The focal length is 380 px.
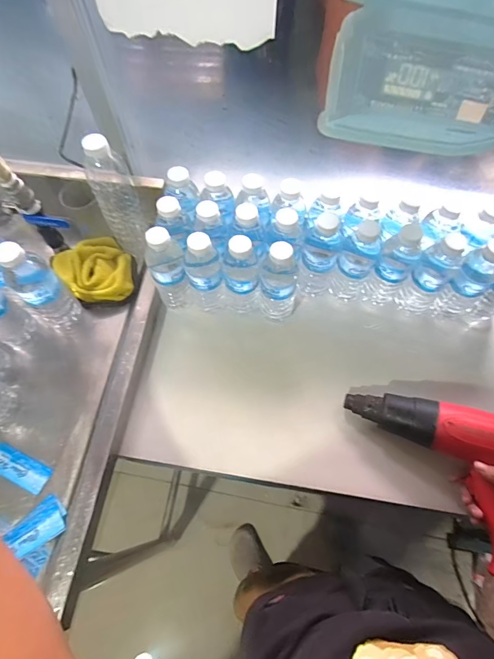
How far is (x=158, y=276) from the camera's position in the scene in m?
0.583

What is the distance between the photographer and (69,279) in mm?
625

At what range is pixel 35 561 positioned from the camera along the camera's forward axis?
488 mm

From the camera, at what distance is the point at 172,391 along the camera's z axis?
24.86 inches

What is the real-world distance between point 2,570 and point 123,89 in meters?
0.595

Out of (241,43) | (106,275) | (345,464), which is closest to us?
(241,43)

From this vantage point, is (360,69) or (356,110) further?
(356,110)

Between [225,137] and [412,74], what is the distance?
0.259 meters

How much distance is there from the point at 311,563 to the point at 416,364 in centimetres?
95.0

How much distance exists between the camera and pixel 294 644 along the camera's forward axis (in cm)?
36.8

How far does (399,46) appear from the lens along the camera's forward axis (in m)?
0.425

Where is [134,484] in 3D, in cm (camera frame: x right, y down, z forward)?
(-38.9, 53.7, 132.8)

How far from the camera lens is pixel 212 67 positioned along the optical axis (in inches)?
20.13

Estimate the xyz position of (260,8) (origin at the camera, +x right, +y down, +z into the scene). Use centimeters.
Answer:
(1.5, -35.0, 41.9)

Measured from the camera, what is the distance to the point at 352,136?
1.769 ft

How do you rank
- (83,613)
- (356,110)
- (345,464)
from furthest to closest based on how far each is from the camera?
1. (83,613)
2. (345,464)
3. (356,110)

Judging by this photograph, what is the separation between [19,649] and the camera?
0.318m

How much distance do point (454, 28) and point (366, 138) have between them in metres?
0.155

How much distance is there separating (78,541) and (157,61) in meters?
0.638

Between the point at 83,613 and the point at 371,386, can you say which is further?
the point at 83,613

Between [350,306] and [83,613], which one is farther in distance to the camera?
[83,613]

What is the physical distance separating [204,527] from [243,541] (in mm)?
137

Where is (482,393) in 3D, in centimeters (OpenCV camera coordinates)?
(37.4, 10.2, 61.0)
